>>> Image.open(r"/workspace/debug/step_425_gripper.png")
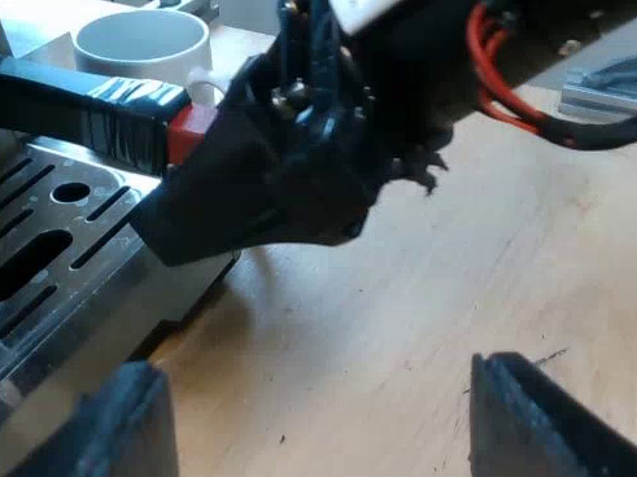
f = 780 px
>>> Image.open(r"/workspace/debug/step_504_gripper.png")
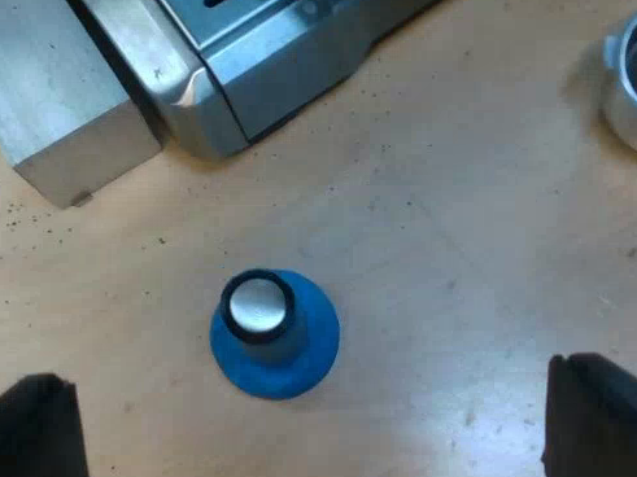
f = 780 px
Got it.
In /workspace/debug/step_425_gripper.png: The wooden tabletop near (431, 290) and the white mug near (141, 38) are twenty-five centimetres apart.
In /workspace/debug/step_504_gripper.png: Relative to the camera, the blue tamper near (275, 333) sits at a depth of twenty-five centimetres.
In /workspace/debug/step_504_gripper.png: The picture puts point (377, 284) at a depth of thirty-two centimetres.
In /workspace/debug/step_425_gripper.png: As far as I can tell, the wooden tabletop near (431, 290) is forty-three centimetres from the camera.
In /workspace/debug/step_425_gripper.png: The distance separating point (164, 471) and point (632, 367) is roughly thirty-two centimetres.
